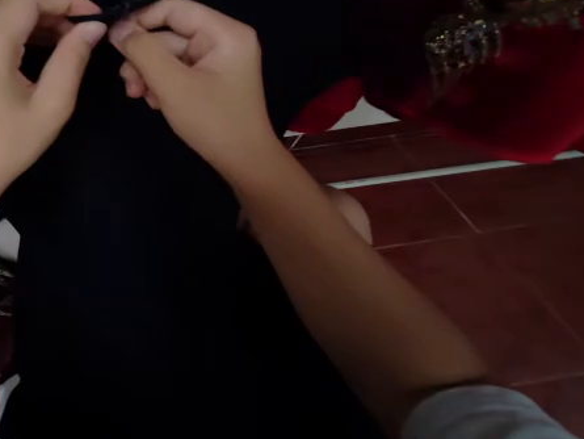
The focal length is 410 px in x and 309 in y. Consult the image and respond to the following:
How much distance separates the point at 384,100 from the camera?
42.5 centimetres

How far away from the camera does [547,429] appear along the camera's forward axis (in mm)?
306

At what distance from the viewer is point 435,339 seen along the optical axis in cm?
32.2

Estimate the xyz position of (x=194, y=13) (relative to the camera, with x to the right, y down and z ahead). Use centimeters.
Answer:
(-4.2, -13.8, 20.0)

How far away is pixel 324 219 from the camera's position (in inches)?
10.27

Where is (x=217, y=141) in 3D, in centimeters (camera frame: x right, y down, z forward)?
(-3.5, -5.3, 22.2)

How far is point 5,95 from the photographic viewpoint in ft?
0.474

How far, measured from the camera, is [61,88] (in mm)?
168

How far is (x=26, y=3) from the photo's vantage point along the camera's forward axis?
0.443 ft

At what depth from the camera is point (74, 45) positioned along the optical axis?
16.8 cm

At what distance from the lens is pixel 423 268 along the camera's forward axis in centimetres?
153.7
